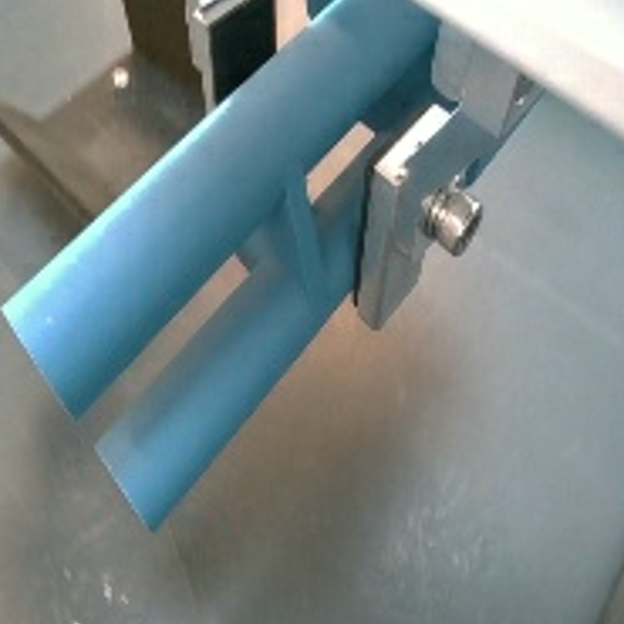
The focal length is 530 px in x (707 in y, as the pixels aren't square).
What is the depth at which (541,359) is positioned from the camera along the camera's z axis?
0.748 feet

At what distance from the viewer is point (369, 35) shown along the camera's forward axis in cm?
11.5

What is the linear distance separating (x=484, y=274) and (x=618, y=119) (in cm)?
19.3

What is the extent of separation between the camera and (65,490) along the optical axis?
0.663 feet

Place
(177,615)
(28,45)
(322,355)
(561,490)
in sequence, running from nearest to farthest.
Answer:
(177,615)
(561,490)
(322,355)
(28,45)

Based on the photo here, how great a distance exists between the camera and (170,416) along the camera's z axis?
0.349 ft

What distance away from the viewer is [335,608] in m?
0.18

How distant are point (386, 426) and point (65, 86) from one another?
26.0 centimetres

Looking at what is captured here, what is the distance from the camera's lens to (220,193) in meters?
0.10

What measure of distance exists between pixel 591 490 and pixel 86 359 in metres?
0.19

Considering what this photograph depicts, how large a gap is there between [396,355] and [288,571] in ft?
0.27

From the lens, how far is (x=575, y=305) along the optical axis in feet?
0.79

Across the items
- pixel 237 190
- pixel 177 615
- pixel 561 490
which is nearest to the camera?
pixel 237 190

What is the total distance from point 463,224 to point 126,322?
6.6cm

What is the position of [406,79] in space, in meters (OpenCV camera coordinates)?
(0.023, -0.043, 0.130)

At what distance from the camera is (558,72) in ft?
0.21

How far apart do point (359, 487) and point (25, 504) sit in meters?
0.13

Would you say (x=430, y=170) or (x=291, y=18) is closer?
(x=430, y=170)

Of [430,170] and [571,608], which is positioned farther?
[571,608]

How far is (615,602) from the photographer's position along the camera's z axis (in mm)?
174

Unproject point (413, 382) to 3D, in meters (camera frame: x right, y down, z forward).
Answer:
(0.042, 0.022, 0.223)

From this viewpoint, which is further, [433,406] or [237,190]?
[433,406]

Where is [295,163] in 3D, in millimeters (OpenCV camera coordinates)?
(-3, -22, 106)
